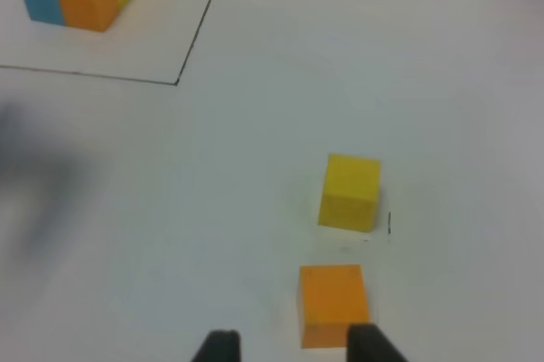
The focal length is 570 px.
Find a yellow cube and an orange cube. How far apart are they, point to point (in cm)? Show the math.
Yellow cube: pixel (350, 191), depth ≈ 41.6 cm
Orange cube: pixel (333, 304), depth ≈ 36.0 cm
Gap across the image ≈ 7.5 cm
Depth gap = 41.6 - 36.0 = 5.6 cm
Total distance = sqrt(gap across the image^2 + depth gap^2) = sqrt(7.5^2 + 5.6^2) = 9.4 cm
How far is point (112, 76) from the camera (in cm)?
54.6
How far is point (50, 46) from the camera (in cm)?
57.0
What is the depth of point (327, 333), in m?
0.365
